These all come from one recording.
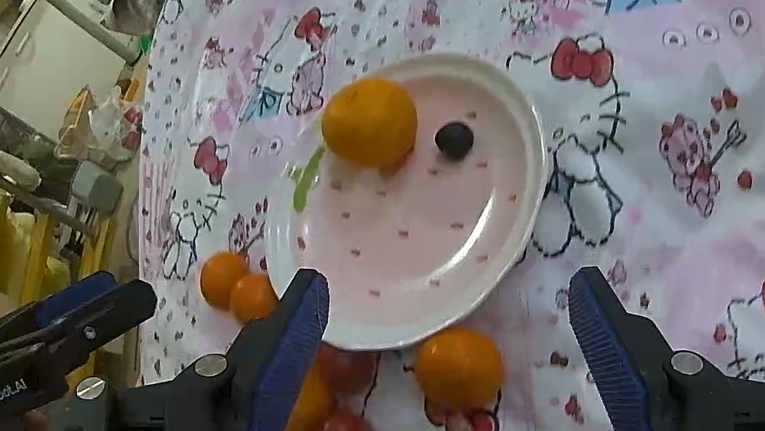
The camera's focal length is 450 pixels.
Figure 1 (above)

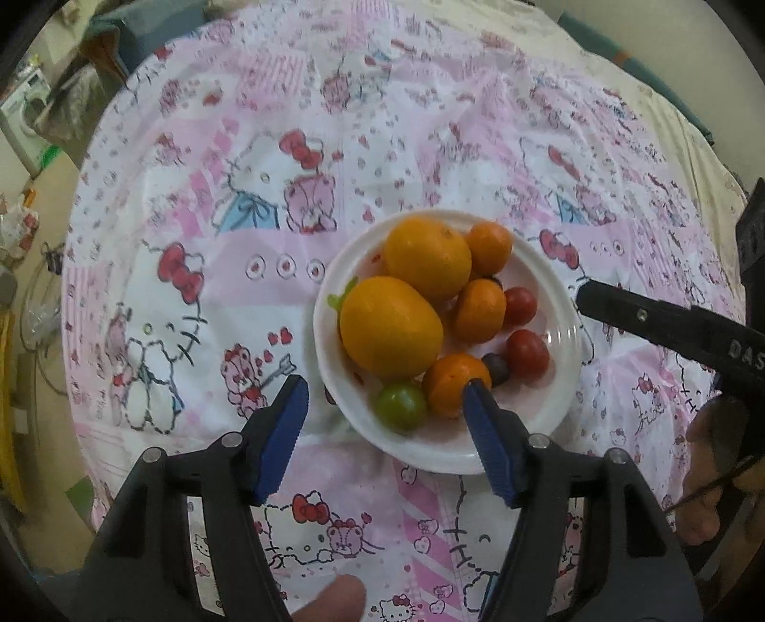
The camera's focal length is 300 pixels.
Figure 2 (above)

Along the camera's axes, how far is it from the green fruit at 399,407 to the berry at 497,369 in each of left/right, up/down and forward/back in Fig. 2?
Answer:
right 0.070 metres, up 0.013 metres, forward 0.029 metres
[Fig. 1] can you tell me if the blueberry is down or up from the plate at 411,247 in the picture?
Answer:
up
